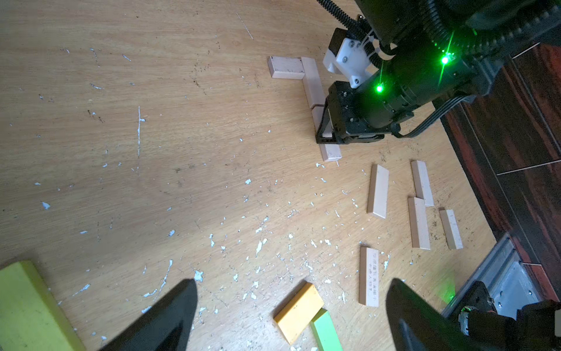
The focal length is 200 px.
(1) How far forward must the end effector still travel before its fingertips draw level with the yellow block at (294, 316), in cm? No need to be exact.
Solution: 8 centimeters
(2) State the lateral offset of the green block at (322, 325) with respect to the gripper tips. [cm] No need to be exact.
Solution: right by 4 centimeters
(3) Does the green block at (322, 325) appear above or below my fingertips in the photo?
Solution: below
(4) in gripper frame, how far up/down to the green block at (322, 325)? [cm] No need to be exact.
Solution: down by 18 centimeters
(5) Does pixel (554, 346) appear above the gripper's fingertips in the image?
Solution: no
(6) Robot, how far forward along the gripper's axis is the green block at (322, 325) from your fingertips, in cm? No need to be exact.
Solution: 8 centimeters
